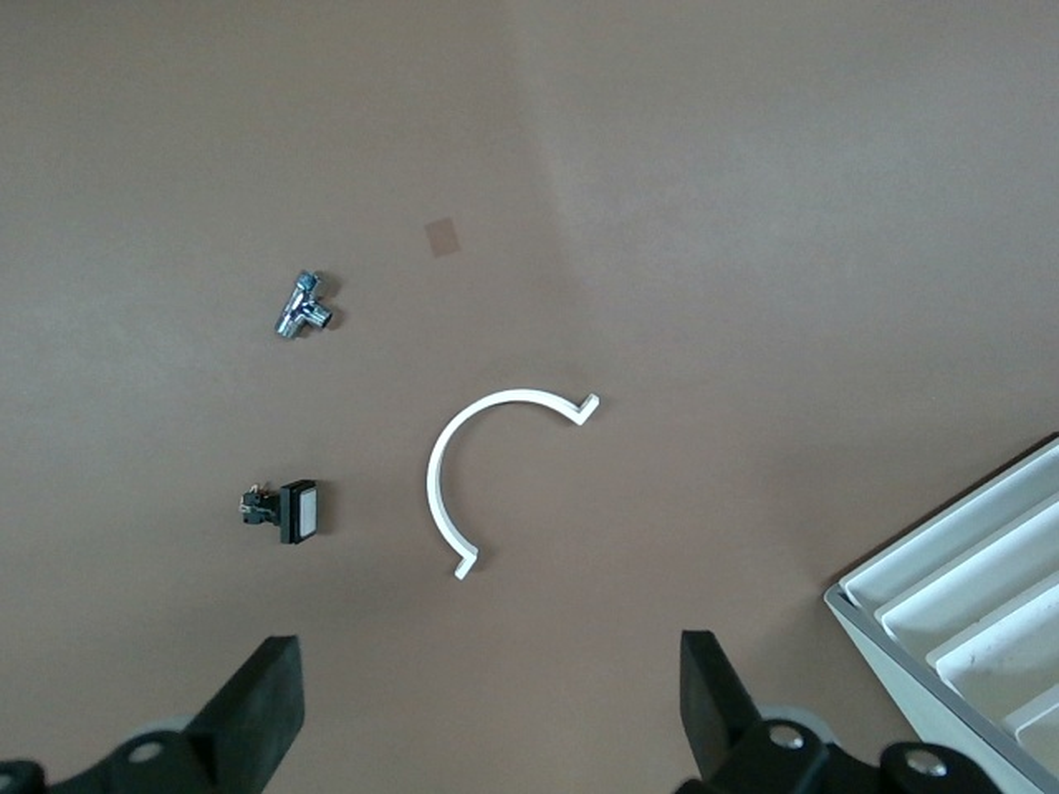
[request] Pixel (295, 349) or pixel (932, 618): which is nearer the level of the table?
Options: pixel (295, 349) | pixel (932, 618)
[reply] pixel (295, 349)
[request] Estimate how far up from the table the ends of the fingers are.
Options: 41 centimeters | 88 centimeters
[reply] 41 centimeters
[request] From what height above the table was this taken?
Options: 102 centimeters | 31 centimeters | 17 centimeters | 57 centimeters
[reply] 57 centimeters
